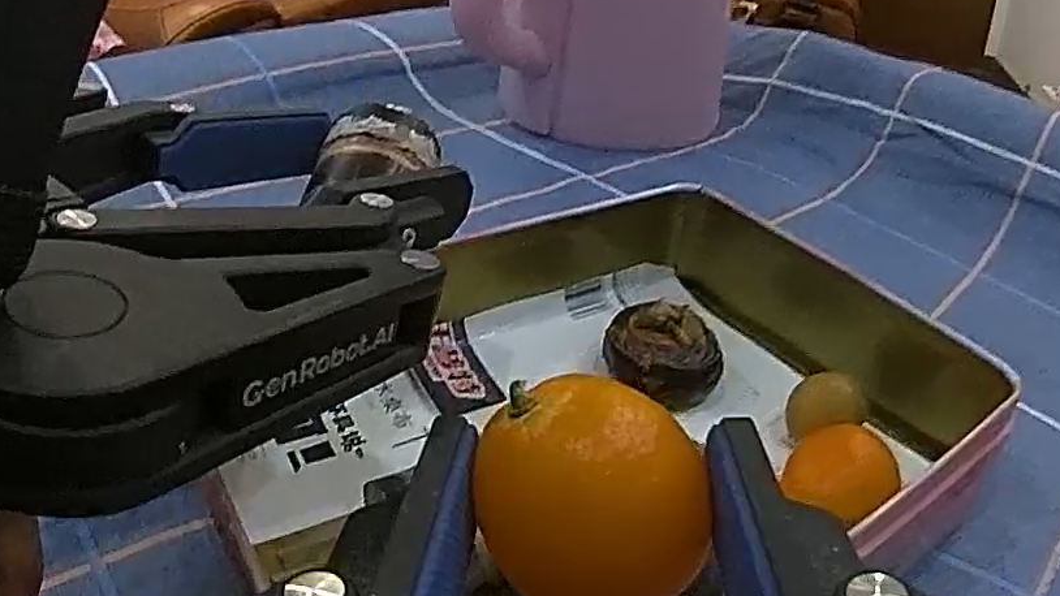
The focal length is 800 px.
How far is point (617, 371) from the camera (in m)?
0.257
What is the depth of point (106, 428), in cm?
7.6
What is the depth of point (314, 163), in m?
0.213
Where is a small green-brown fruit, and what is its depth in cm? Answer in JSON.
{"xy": [827, 401], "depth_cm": 23.1}
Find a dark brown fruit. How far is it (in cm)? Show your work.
Location: (660, 358)
Endpoints: (612, 319), (719, 381)
Size in the image = sqrt((719 - 612)**2 + (381 - 319)**2) = 124 px
True size ~ 4.0 cm
Depth = focal length * true size / size in the image = 800 * 4.0 / 124 = 25.8 cm
